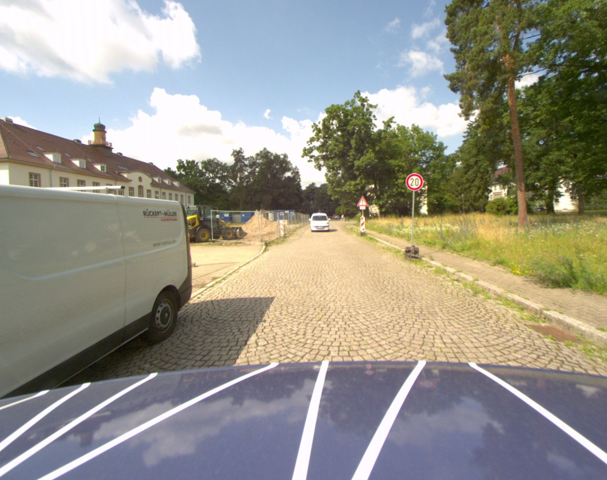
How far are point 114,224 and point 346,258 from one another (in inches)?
363

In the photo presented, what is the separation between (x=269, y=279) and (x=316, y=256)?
415 cm

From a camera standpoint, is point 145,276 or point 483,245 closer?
point 145,276

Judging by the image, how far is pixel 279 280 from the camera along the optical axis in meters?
7.90

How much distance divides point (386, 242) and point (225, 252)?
29.0 ft

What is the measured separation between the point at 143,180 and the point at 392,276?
221ft

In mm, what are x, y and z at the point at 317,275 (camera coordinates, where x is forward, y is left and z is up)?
(8085, -436, -975)

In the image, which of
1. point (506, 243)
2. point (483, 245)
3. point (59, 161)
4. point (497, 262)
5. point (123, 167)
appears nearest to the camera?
point (497, 262)

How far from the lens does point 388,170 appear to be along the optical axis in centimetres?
4272

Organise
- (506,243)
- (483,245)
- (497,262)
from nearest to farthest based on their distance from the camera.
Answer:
1. (497,262)
2. (483,245)
3. (506,243)

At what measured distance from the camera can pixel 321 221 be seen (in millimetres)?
27299

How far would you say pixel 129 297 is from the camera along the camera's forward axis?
3.43 meters

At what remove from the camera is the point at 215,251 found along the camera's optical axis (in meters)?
14.7

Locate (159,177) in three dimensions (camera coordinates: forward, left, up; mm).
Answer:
(70699, 33816, 15121)

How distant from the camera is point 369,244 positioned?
55.2 ft

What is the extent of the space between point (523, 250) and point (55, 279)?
11779 millimetres

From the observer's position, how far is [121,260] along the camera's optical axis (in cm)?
332

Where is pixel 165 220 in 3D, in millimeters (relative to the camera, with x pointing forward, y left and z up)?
(4226, 1925, 295)

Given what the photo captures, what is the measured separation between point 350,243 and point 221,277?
10.1 m

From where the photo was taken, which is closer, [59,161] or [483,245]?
[483,245]

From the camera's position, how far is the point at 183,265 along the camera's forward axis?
15.4 ft

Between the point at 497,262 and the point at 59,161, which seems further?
the point at 59,161

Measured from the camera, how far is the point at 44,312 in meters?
2.46
